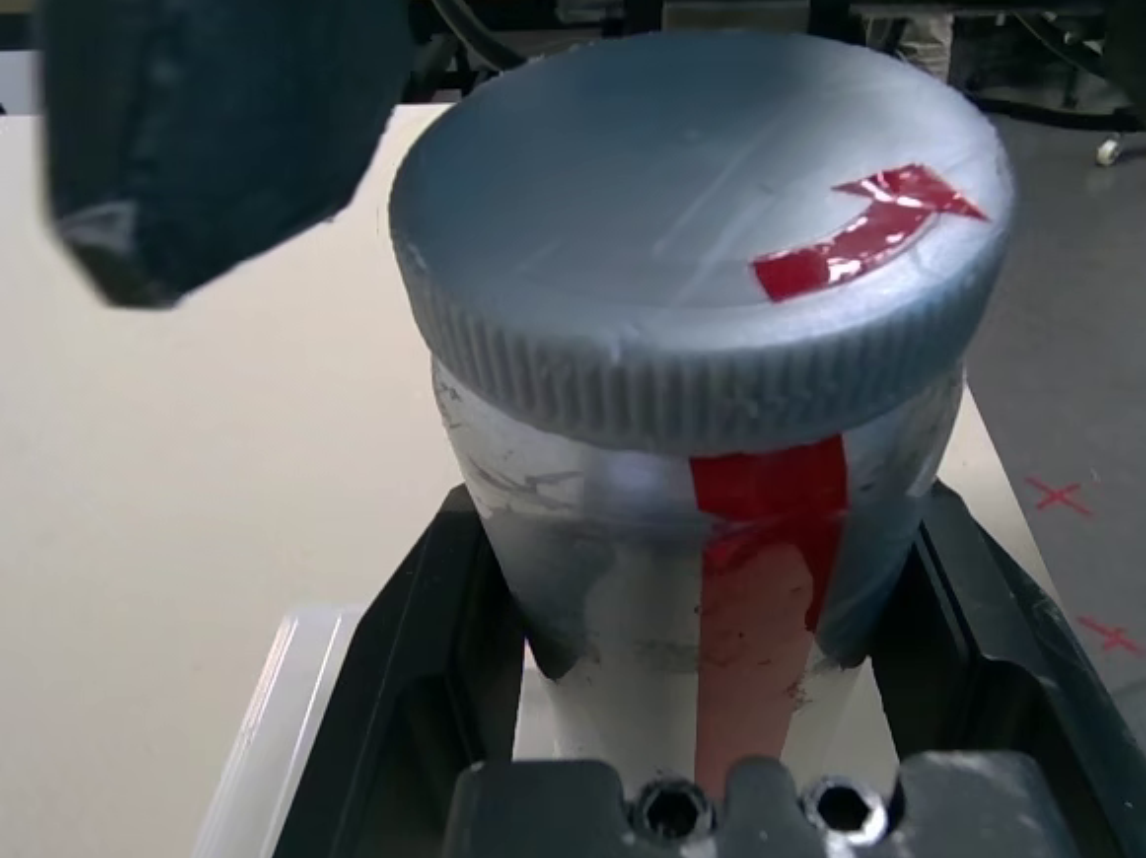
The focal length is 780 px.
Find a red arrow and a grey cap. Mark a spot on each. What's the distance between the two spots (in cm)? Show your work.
Red arrow: at (904, 194), depth ~ 6.8 cm
Grey cap: at (638, 257), depth ~ 6.5 cm
Gap in the image plane ~ 2.4 cm
Depth gap = 6.8 - 6.5 = 0.3 cm
Total distance = sqrt(gap in the image plane**2 + depth gap**2) = sqrt(2.4**2 + 0.3**2) = 2.4 cm
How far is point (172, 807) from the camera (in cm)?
23.1
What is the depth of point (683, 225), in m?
0.07
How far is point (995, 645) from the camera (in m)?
0.09
